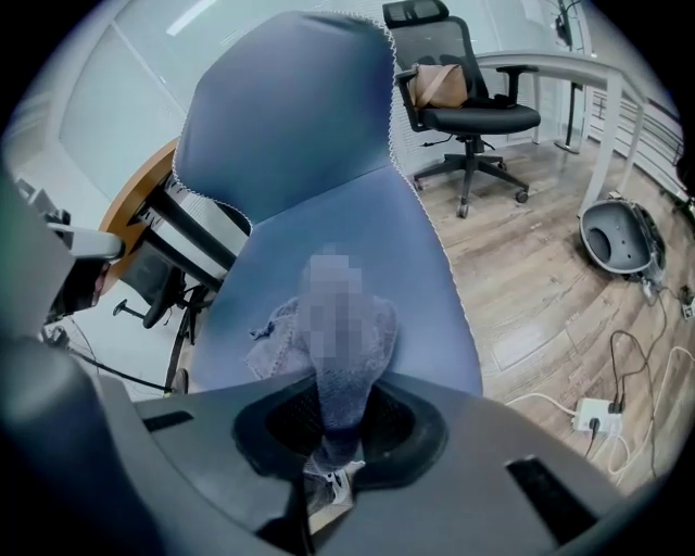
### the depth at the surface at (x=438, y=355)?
roughly 95 millimetres

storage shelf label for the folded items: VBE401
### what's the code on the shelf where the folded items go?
VBE401

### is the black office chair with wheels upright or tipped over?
standing upright

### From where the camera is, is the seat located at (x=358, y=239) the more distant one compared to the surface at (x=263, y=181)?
nope

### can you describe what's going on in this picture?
it's a wide fisheye view of an office-like room with a wood-look floor and frosted glass walls. a gripper has hold of some bluish-grey fabric in front of a big blue padded surface with a stitched edge. there's also a black office chair with a brown item on it, a white-legged table, a grey bin-like thing and a white power strip with cables.

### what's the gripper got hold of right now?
it's holding a piece of bluish-grey, textured fabric.

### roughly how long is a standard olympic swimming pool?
an olympic pool is 50 metres long.

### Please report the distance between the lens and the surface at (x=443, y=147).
roughly 824 millimetres

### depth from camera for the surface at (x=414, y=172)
roughly 1011 millimetres

